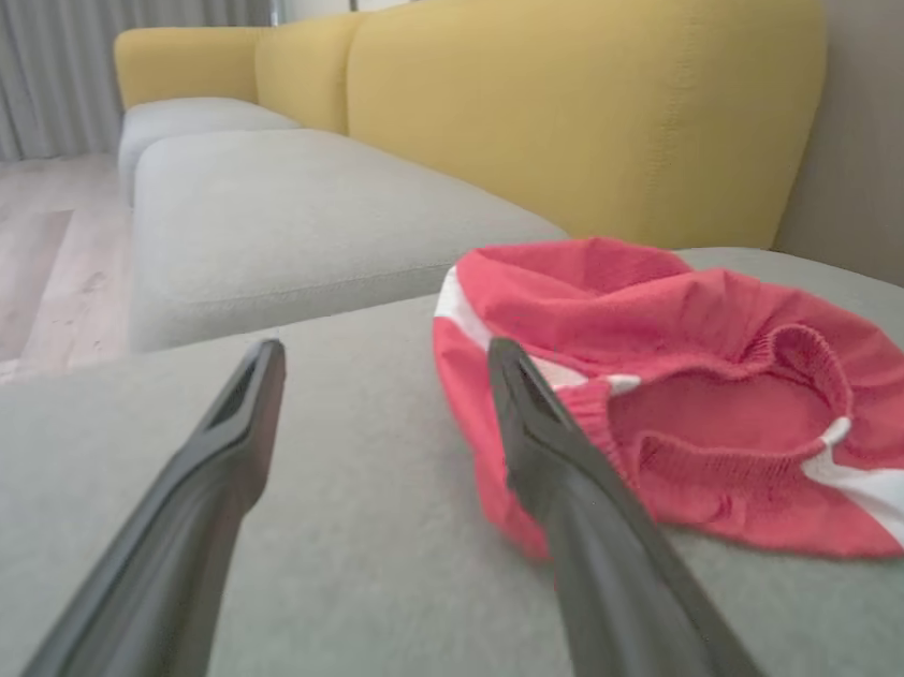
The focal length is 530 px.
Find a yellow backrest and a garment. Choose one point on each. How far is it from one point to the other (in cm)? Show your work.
Yellow backrest: pixel (603, 90), depth ≈ 68.8 cm
Garment: pixel (785, 439), depth ≈ 22.7 cm
Difference across the image ≈ 37.0 cm
Depth difference = 68.8 − 22.7 = 46.1 cm
Distance = √(difference across the image² + depth difference²) = √(37.0² + 46.1²) = 59.1 cm
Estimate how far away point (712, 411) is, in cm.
23.1
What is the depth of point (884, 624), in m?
0.173
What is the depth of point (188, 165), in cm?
98.5
